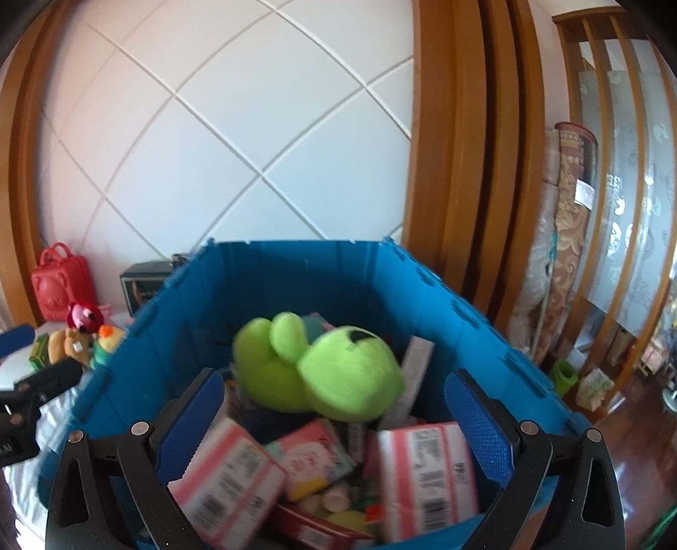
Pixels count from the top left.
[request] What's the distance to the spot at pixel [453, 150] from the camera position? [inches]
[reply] About 25.5 in from the camera.
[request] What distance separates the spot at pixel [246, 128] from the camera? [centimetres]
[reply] 65.4 cm or so.
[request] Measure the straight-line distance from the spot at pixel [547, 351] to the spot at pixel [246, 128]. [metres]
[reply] About 1.461 m.
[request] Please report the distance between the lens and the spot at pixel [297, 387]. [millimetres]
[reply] I'd say 262 mm.
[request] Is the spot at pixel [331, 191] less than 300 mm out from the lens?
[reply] nope
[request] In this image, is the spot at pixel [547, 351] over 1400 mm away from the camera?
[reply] nope
